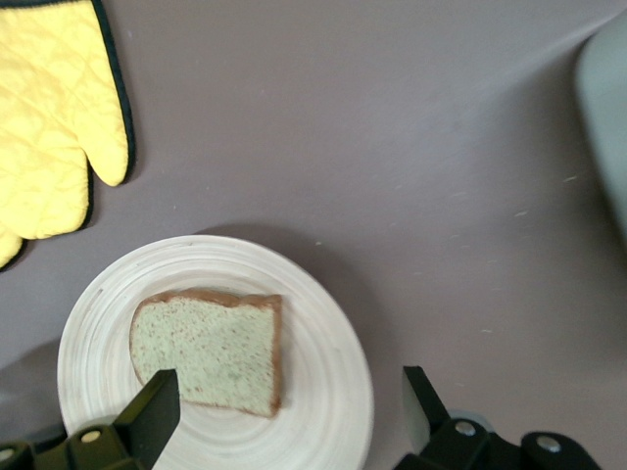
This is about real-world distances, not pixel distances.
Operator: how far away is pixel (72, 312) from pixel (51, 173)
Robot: About 142 millimeters.
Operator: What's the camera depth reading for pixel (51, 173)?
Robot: About 376 millimeters.
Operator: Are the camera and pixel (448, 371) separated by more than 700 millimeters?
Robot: No.
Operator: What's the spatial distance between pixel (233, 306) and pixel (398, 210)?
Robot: About 172 millimeters.
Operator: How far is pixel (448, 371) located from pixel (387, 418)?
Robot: About 76 millimeters.
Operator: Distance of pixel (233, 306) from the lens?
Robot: About 339 millimeters.
